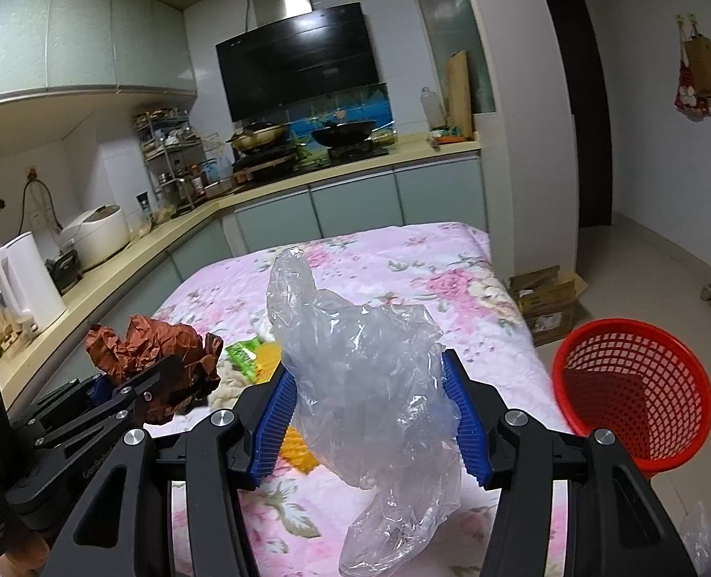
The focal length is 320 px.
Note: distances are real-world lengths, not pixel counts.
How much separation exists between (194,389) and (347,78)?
1.70m

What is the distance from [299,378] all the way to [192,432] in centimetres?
4.5

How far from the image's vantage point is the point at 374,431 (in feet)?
0.32

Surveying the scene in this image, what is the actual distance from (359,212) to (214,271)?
77.6cm

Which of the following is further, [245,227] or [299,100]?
[299,100]

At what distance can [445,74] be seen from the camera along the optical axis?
1.25 meters

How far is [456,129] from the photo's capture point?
1.24 m

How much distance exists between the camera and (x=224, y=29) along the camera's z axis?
127.6 centimetres

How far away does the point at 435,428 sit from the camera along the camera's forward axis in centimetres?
9.2

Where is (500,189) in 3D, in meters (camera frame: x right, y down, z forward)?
(0.561, -0.387, 1.089)

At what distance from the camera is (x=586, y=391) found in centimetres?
31.5

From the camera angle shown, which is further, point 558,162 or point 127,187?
point 127,187

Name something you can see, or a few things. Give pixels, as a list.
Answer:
- red basket (633, 396)
- clear bag (368, 355)

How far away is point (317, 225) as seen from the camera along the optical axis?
1.34 metres

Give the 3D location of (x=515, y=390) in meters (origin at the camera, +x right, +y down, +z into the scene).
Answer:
(0.140, 0.091, 0.243)

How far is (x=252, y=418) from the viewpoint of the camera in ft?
0.26

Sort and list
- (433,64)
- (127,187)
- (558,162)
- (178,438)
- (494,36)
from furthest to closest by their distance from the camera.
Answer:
(433,64) → (127,187) → (558,162) → (494,36) → (178,438)

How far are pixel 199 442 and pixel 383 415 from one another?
0.06 meters
